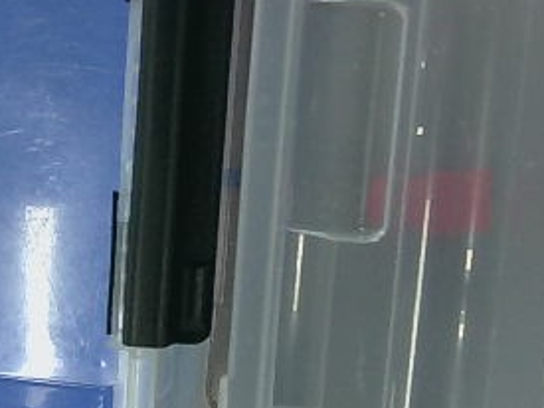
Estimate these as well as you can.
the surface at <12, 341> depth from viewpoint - 50.1 centimetres
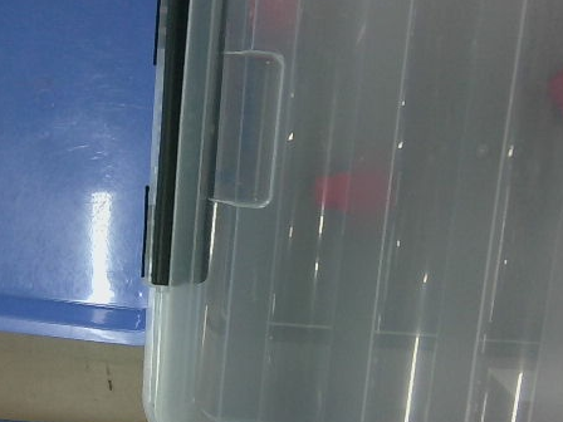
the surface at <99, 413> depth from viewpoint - 50.7 centimetres
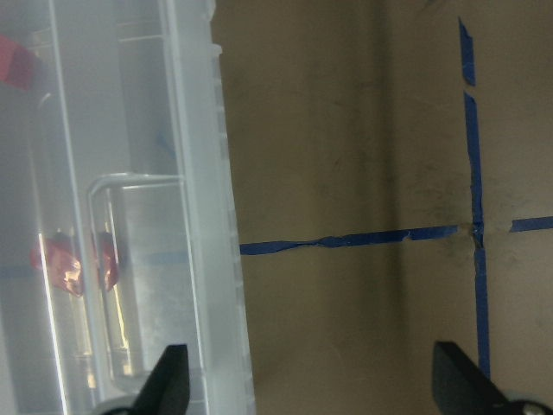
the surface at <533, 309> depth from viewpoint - 34.3 centimetres
